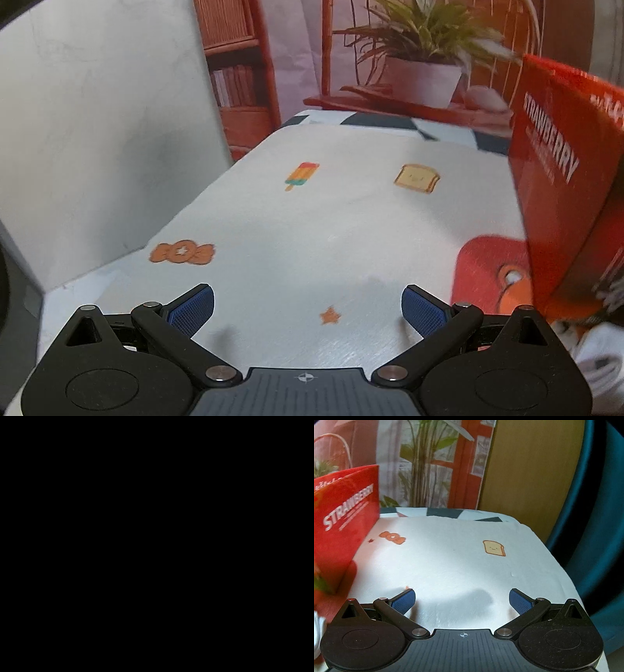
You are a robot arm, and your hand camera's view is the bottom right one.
1. What's the range from the camera to the tan wooden board at 529,468?
37.5 cm
2. Could you estimate how much farther pixel 525,545 is from the camera than pixel 391,588?
13.3 cm
3. what is distance of pixel 551,598 to the camera
19.4 cm
4. Can you tell how far pixel 373,459 is from the camera?
36.3 cm
5. So how far away from us is pixel 546,506 in this picture?
45.4 cm
6. How do pixel 359,565 and pixel 491,531 compare, which is closer to the camera?
Pixel 359,565
